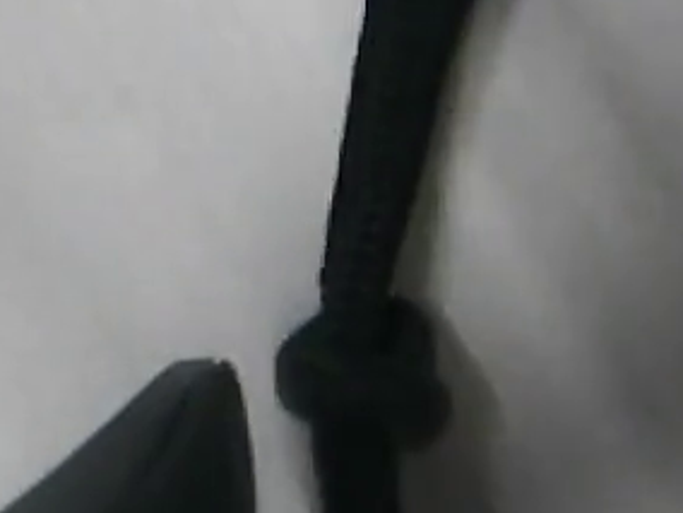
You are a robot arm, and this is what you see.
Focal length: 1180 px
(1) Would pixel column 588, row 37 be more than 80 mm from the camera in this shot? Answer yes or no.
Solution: yes
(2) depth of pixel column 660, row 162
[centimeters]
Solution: 13.0
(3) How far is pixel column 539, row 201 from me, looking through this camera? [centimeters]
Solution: 13.5
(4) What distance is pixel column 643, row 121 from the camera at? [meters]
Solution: 0.130
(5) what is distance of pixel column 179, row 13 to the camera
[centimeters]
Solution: 14.2
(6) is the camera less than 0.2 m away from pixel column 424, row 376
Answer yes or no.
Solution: yes
